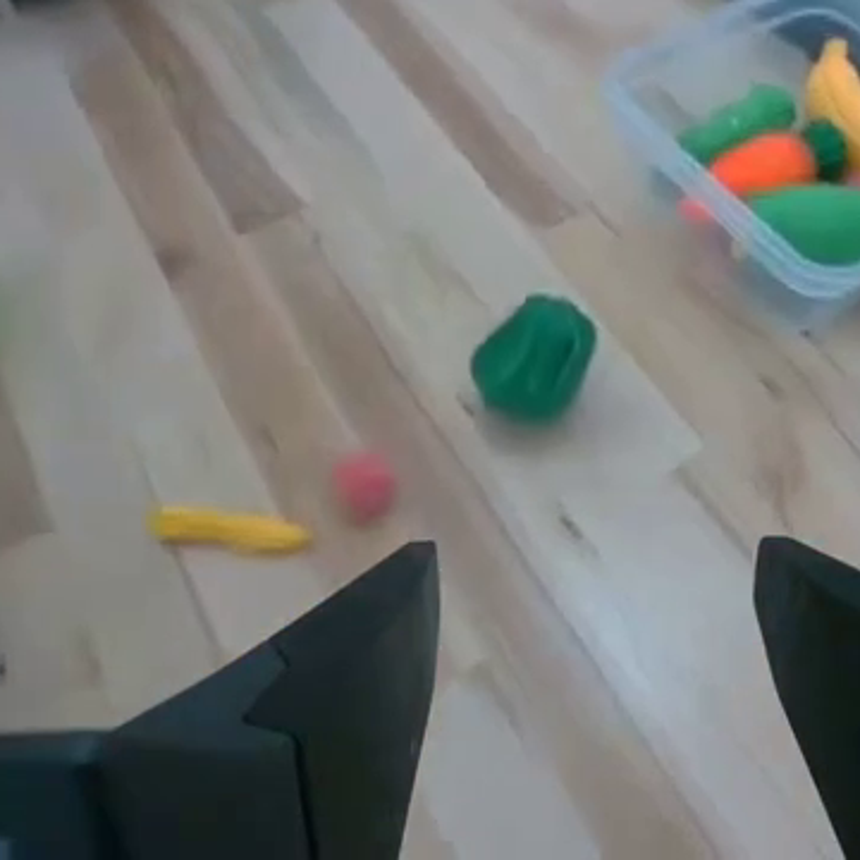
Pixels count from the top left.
Q: Which one is farther, camera-wise: the orange carrot or the green pepper at x=531, y=359?
A: orange carrot
Q: What's the actual width across the green pepper at x=531, y=359? (Unit: cm)
A: 5.4
